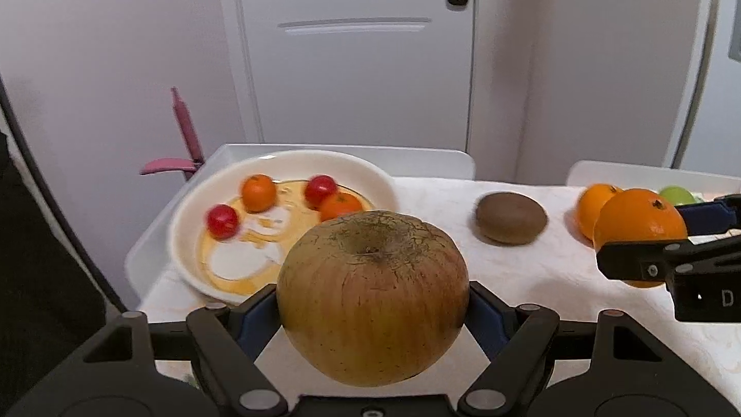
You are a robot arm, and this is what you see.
Question: Which side of the frame should the arm head for if it wants to avoid the brown kiwi: left or right?
Answer: left

Question: If the image were flipped top to bottom before planning, on which side, left or right, would the brown kiwi appear?
Answer: right

